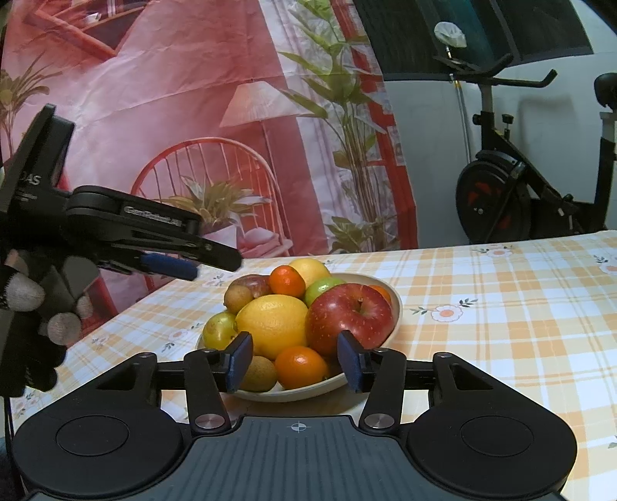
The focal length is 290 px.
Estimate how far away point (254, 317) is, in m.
0.23
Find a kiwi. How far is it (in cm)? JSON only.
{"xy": [262, 374], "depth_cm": 19.9}
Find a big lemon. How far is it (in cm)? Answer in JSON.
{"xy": [272, 326], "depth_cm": 22.4}
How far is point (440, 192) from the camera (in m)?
1.37
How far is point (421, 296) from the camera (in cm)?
28.7
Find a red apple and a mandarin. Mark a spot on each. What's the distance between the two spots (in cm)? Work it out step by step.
Red apple: pixel (349, 314), depth ~ 19.3 cm
Mandarin: pixel (301, 366), depth ~ 19.0 cm
Gap in the image plane ~ 4.9 cm
Depth gap = 19.3 - 19.0 = 0.3 cm
Straight-line distance = sqrt(gap in the image plane**2 + depth gap**2) = sqrt(4.9**2 + 0.3**2) = 4.9 cm
